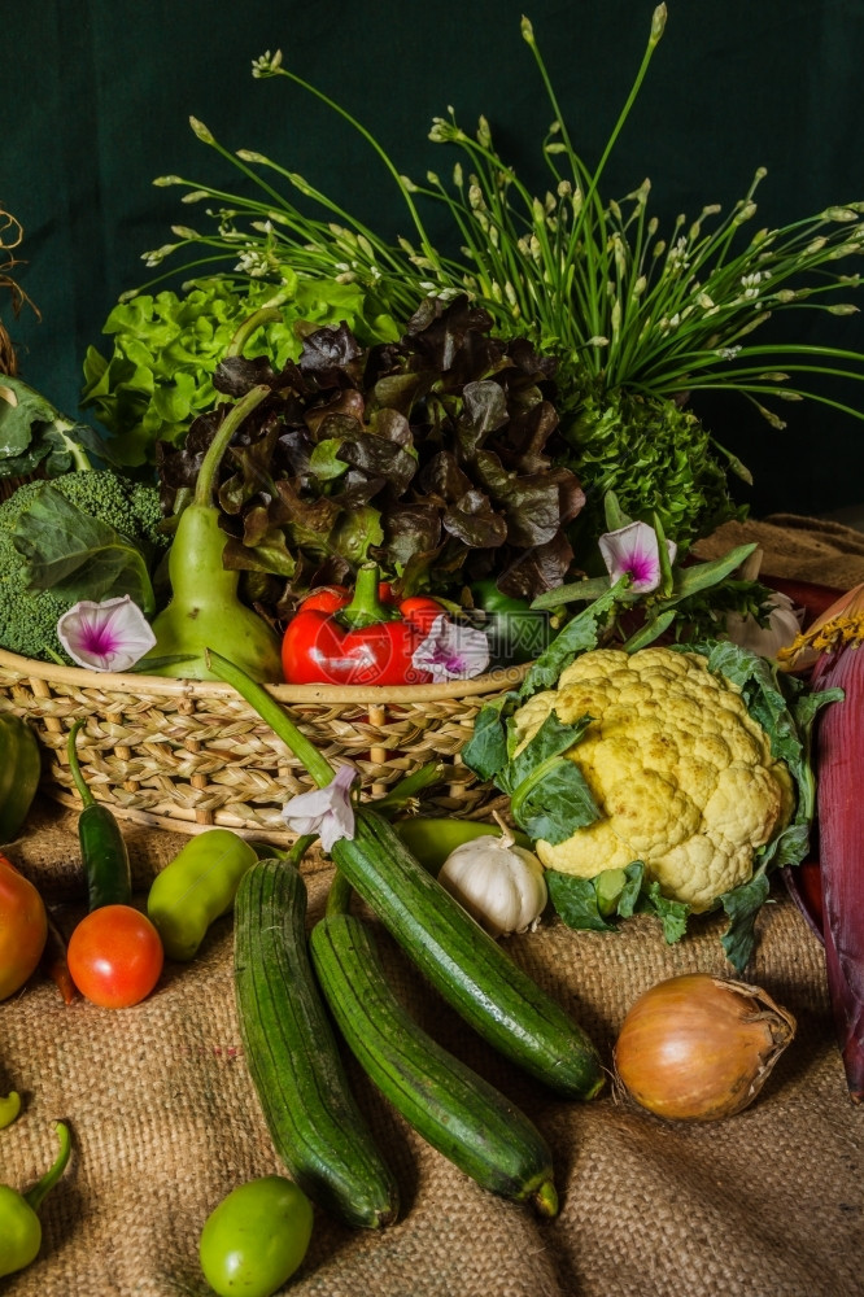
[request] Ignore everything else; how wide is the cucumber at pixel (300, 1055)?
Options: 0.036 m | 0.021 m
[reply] 0.036 m
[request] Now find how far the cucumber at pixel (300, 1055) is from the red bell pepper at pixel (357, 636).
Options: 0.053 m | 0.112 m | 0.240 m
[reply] 0.240 m
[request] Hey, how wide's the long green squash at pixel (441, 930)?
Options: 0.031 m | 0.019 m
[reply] 0.031 m
